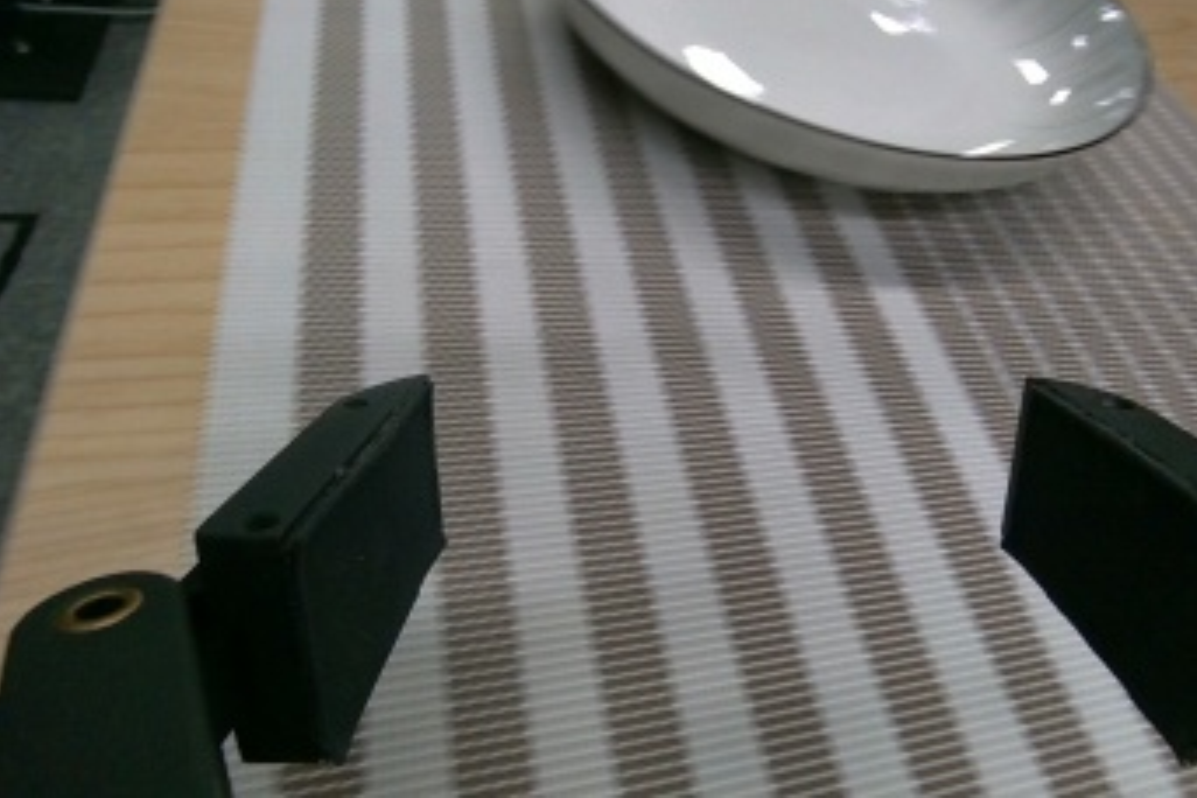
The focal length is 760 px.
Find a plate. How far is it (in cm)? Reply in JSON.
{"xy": [862, 54], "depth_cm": 24.7}
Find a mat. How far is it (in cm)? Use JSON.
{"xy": [652, 362], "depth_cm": 15.6}
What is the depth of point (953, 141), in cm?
22.3
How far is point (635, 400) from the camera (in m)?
0.149
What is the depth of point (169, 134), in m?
0.169
